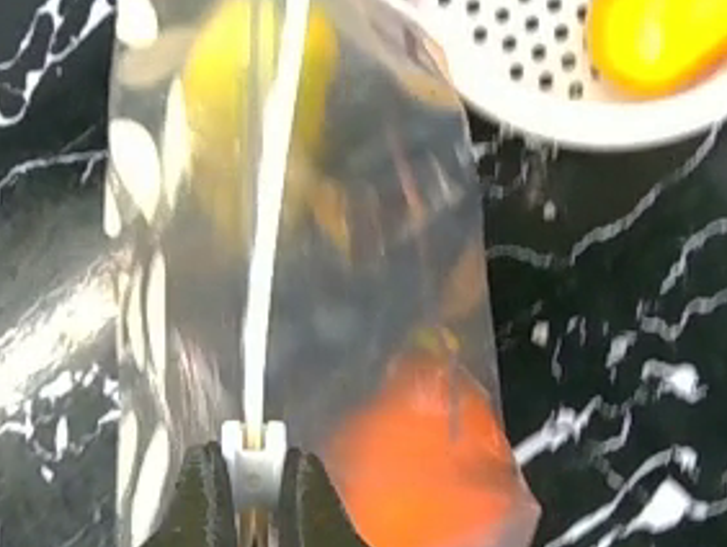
Input: Checking: how far is the surface at x=717, y=522 from my camera right now? No need to be exact.
Output: 39 centimeters
Input: Let me check the distance from the surface at x=648, y=161 to the surface at x=599, y=326. No need to be exact.
Output: 7 centimeters
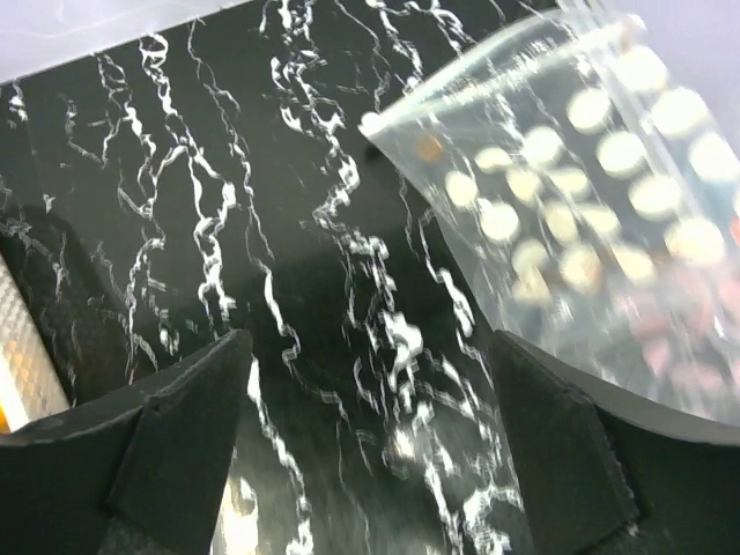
Input: Checking: how far is the surface at x=633, y=211 from my camera right now? No need to be exact.
Output: 32 centimeters
Input: Let me check the distance from the surface at x=703, y=118 to the surface at x=194, y=234. No need to be exact.
Output: 39 centimeters
